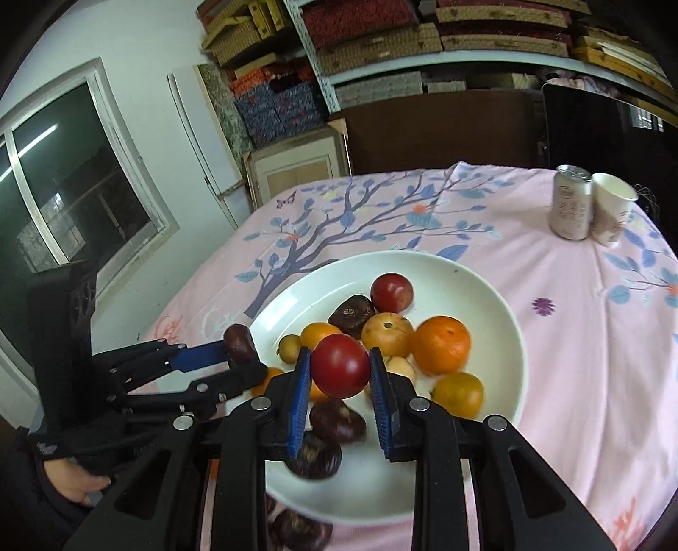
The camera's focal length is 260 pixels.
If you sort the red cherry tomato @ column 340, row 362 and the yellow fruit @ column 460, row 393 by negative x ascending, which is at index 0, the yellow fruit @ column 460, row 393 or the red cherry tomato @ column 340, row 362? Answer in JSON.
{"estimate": "the yellow fruit"}
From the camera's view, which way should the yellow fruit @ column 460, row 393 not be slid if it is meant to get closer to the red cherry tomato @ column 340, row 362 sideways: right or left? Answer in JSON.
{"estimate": "right"}
